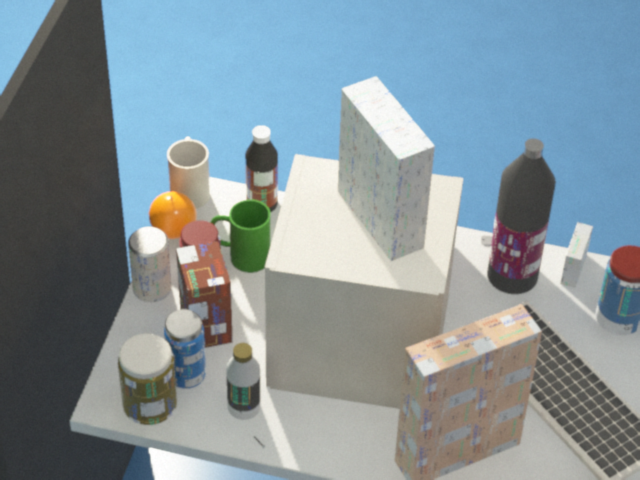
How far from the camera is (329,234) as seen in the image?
95.36 inches

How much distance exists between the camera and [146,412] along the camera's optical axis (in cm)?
250.2

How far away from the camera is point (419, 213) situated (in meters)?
2.34

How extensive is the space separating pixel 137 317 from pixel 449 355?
2.067 feet

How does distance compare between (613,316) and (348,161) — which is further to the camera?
(613,316)

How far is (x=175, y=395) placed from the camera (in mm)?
2529

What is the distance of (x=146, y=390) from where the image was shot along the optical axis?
246.0cm

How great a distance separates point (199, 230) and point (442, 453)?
56.6cm

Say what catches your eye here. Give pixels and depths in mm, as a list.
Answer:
- bottle [243,383]: 2474 mm

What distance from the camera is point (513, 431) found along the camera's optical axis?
248.4cm

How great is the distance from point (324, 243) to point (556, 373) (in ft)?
1.54

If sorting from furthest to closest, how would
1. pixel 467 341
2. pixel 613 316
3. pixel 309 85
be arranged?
pixel 309 85 > pixel 613 316 > pixel 467 341

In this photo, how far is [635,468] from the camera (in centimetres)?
248.2

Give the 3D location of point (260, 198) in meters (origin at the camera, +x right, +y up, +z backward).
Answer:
(-0.104, 0.072, -2.813)

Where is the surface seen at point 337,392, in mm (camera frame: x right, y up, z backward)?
(28, -242, -2562)

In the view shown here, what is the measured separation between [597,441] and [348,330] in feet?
1.42

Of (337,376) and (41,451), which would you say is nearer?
(337,376)

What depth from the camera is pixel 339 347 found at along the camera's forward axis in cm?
247.7
